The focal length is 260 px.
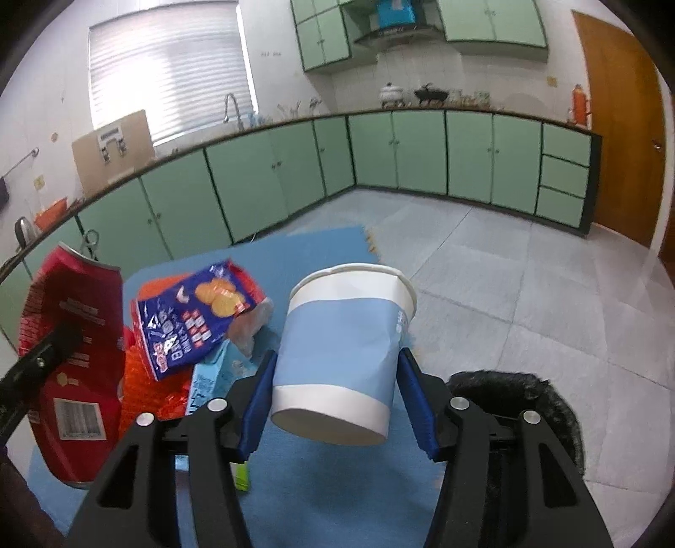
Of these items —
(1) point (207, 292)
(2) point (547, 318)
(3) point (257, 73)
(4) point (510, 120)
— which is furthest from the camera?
(3) point (257, 73)

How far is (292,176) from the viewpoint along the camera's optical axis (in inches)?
72.18

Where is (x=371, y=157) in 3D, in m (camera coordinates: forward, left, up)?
(2.130, -0.298, 1.177)

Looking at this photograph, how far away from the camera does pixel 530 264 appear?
109.2 cm

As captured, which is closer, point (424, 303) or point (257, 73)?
point (424, 303)

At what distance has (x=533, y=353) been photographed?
2.288 ft

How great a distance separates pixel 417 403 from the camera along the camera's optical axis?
0.082 m

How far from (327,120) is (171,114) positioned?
131.5 centimetres

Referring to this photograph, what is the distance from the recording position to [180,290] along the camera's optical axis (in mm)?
219

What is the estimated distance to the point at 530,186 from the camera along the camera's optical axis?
1.340 m

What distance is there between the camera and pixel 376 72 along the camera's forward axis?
2.004m

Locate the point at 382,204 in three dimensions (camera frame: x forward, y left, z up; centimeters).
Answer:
(200.2, -35.8, 66.4)

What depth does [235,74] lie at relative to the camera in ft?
5.196

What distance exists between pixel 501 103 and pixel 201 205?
249.8 centimetres

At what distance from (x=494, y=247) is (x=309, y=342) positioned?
4.899ft

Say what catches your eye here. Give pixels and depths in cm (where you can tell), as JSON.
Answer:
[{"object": "black-lined trash bin", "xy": [527, 405], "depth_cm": 33.1}, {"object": "mat", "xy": [338, 497], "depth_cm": 12.8}, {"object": "wooden door", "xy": [620, 127]}, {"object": "blue-and-white paper cup", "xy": [341, 354], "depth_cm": 9.7}, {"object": "blue snack bag", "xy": [194, 316], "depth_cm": 21.0}, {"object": "light blue carton", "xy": [211, 379], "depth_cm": 17.6}]

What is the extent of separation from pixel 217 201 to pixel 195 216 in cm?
17.2

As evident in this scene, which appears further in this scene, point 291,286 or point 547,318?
point 547,318
